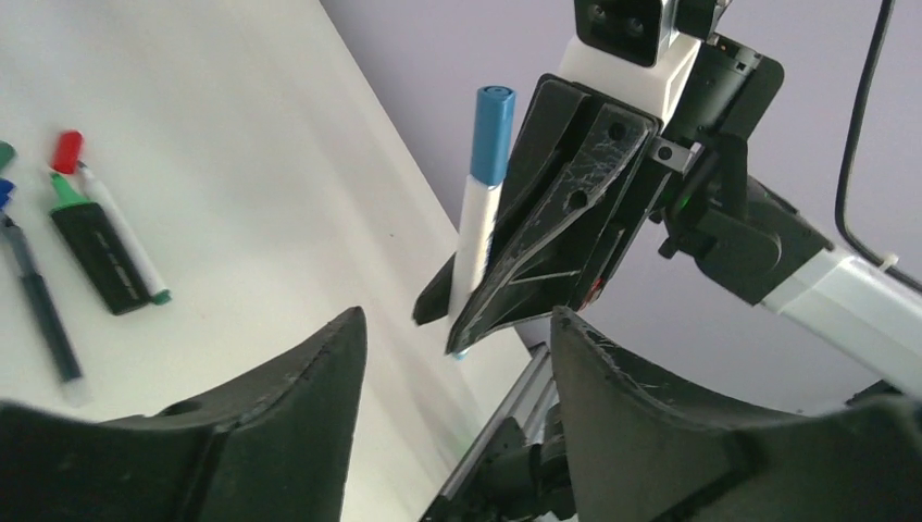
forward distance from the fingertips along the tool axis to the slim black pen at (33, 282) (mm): 76
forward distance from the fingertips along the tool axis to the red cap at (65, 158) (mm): 165
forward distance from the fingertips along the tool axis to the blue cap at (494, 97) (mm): 47
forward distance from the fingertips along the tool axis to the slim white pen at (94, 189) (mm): 152
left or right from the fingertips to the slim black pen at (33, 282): left
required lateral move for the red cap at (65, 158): left
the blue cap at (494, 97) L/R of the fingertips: right
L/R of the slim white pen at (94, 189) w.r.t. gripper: left
